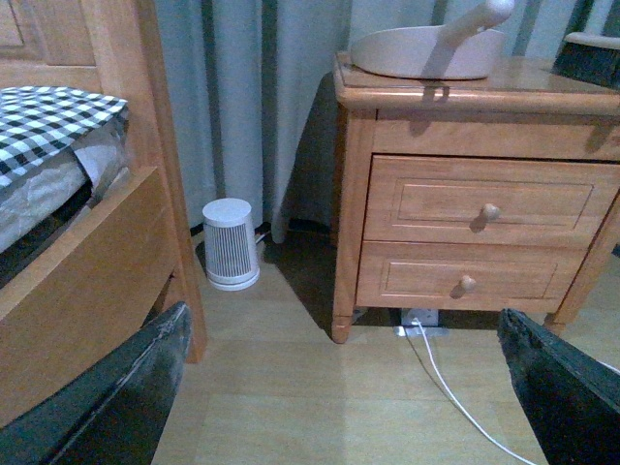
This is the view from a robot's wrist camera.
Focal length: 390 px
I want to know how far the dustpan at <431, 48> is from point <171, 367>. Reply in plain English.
roughly 57.3 centimeters
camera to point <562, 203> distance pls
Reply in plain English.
60.5 centimeters or so.
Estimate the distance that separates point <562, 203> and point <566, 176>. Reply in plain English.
About 4.6 centimeters.
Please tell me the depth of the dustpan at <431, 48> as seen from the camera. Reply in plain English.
Around 53.5 centimeters.
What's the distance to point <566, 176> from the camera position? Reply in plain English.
Roughly 58.3 centimeters.
